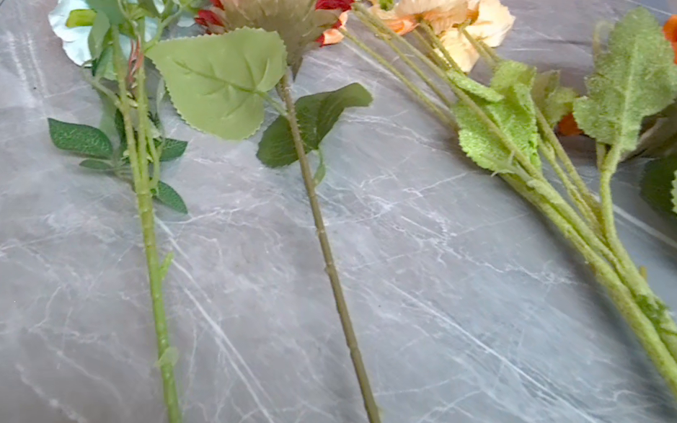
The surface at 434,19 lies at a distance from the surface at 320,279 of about 220 millimeters.
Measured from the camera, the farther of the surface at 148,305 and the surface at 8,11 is the surface at 8,11.
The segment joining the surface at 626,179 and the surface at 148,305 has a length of 267 millimeters.
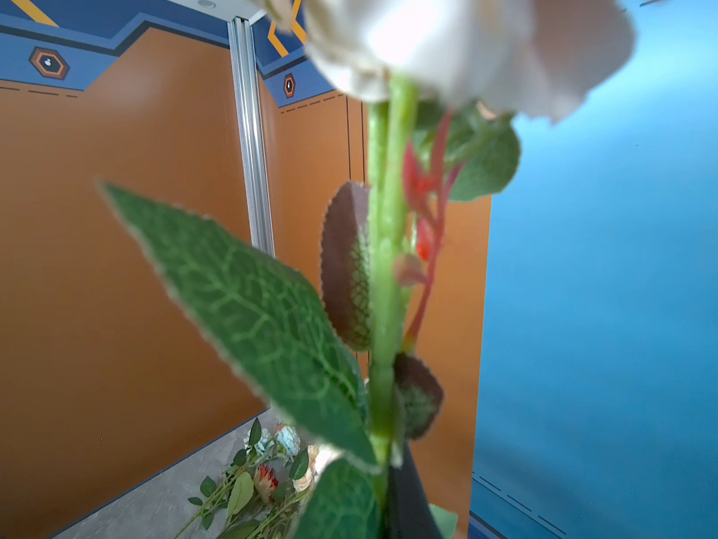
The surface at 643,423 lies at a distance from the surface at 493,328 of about 182 millimeters.
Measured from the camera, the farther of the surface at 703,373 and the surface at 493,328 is the surface at 493,328.
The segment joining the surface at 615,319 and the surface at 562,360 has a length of 80 millimeters.
